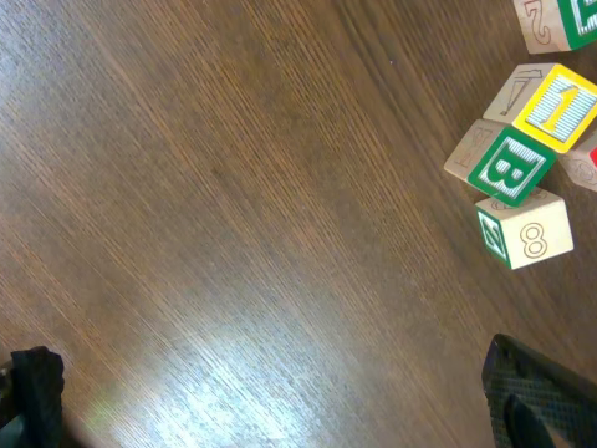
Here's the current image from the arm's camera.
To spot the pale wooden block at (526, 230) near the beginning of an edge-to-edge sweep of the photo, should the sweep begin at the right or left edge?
Right.

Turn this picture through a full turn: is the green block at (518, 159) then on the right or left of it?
Right.

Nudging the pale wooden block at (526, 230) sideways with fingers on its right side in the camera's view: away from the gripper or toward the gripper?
Toward the gripper.

